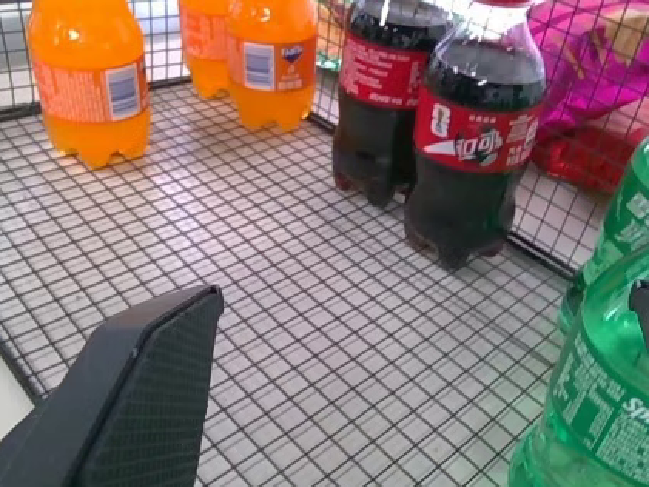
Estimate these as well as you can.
whats closer to the camera the green bottle located at (615, 403) or the surface at (617, 71)
the green bottle located at (615, 403)

whats closer to the camera the surface at (247, 389) or the surface at (113, 267)
the surface at (247, 389)

whats closer to the camera the surface at (514, 395) or the surface at (79, 6)
the surface at (514, 395)

Where along the depth axis is the surface at (520, 367), counting from the camera?
11.8 in

Where along the depth axis is the surface at (310, 307), counting from the camera?
12.6 in

